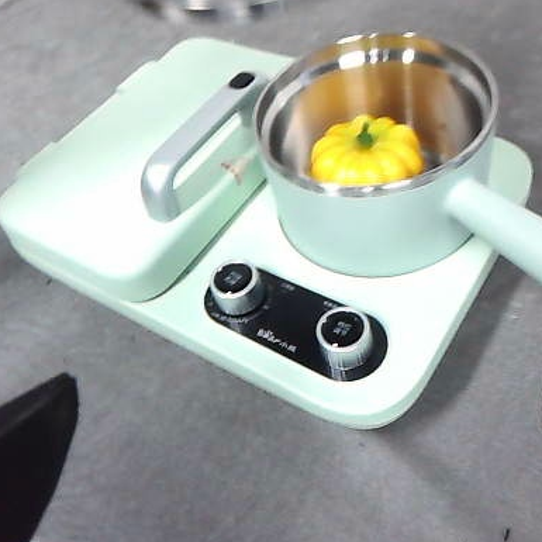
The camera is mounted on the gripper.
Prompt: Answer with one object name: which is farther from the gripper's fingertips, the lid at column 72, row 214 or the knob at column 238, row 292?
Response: the lid

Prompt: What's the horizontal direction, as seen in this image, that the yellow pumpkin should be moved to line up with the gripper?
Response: left

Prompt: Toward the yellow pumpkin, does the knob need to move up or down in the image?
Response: up

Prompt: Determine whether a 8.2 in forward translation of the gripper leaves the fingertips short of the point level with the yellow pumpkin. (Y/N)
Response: Y

